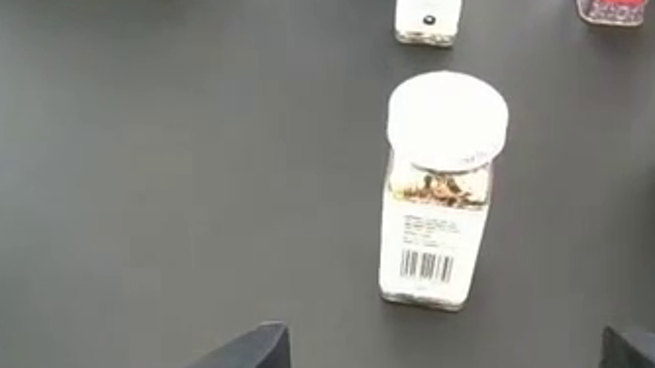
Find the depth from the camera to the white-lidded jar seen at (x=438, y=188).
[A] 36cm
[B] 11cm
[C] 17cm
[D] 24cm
[D]

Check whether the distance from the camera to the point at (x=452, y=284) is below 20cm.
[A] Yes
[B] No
[B]

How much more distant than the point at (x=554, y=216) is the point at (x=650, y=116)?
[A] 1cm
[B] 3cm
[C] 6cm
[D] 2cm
[C]

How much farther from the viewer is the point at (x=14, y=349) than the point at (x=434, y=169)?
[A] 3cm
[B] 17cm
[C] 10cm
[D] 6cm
[D]

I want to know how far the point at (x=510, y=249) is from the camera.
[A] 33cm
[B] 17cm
[A]

